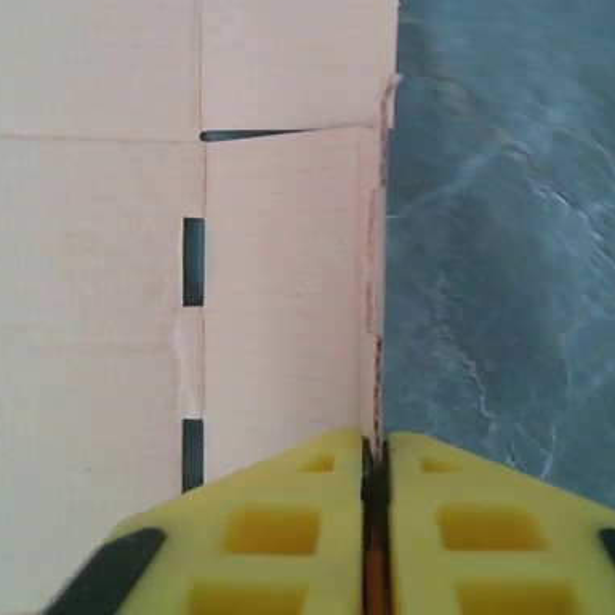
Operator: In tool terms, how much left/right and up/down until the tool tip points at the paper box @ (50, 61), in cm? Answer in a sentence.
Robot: That's 7.3 centimetres left and 4.5 centimetres up.
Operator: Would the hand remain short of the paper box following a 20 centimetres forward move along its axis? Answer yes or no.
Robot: No.
